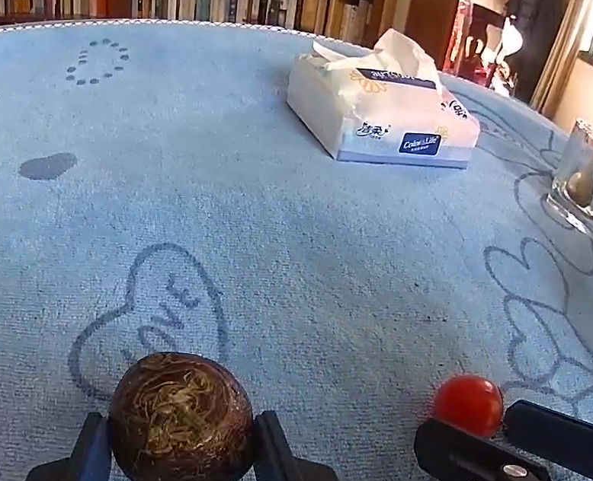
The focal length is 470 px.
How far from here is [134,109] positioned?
30.6cm

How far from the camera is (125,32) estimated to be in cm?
38.2

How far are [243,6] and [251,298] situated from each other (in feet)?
4.170

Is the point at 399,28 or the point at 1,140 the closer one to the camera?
the point at 1,140

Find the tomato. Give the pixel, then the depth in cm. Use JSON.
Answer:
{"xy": [469, 405], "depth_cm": 15.4}

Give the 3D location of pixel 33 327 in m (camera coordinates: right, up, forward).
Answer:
(-0.097, -0.031, 0.152)

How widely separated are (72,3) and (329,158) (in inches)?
61.18

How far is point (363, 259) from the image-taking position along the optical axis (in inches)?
9.03

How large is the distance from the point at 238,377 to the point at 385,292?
8.7 centimetres

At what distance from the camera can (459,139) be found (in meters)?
0.335

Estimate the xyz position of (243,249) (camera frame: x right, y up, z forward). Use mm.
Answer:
(-24, -4, 215)

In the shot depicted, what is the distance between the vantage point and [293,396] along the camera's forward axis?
162mm

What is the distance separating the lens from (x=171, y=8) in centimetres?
130.9

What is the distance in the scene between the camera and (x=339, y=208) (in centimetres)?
25.8

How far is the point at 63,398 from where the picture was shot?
0.135 meters

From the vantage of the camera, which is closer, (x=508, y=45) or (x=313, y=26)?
(x=313, y=26)

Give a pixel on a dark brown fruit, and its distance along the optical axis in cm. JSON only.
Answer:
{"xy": [181, 424], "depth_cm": 10.0}

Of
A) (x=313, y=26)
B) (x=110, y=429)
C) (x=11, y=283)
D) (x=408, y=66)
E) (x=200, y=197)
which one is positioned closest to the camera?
(x=110, y=429)

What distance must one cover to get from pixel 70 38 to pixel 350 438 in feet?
1.315
